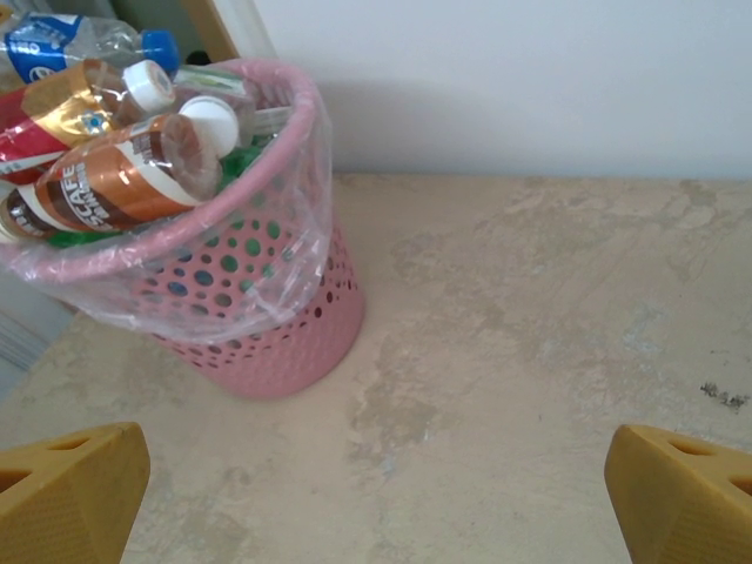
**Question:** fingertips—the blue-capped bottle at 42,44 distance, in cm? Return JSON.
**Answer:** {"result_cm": 40.4}

